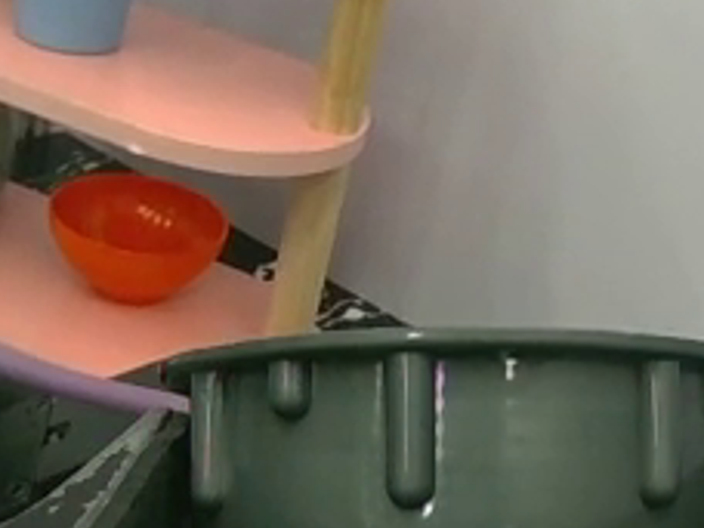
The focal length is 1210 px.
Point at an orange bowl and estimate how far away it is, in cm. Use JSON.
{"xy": [134, 233], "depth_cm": 79.6}
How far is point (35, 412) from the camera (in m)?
0.32
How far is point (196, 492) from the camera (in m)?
0.12
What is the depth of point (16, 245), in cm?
80.8
